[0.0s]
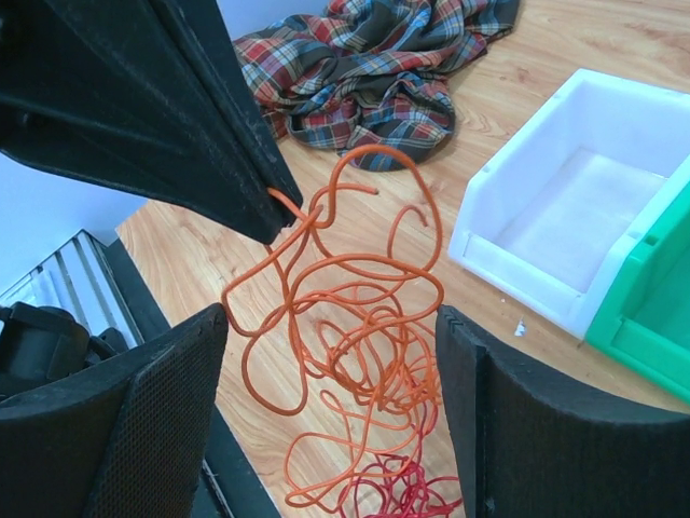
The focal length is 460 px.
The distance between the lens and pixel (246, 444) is 38.4 cm.
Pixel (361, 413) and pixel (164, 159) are 28.7 cm apart.
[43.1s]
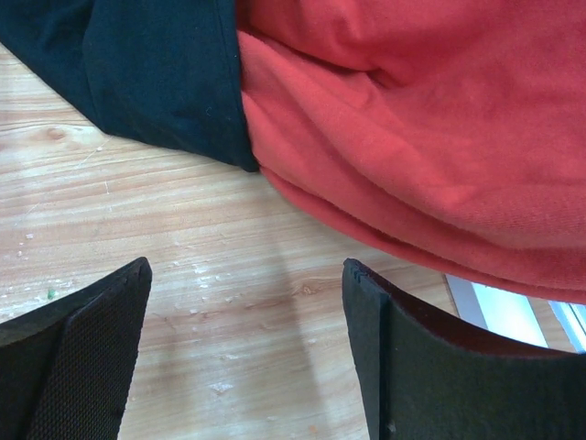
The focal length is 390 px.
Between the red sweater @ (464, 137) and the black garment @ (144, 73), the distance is 15.0 cm.
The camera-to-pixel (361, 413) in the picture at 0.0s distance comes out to 36.4 cm.
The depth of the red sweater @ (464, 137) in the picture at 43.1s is 18.2 cm.
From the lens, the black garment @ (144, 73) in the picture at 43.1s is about 17.9 cm away.
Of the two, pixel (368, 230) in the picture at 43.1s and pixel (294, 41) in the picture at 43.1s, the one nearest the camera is pixel (368, 230) in the picture at 43.1s.
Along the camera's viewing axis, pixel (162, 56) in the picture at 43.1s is 17.5 cm out.
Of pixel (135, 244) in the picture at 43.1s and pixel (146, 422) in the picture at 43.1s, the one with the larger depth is pixel (135, 244) in the picture at 43.1s.
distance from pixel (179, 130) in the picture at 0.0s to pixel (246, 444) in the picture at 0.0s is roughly 33.2 cm
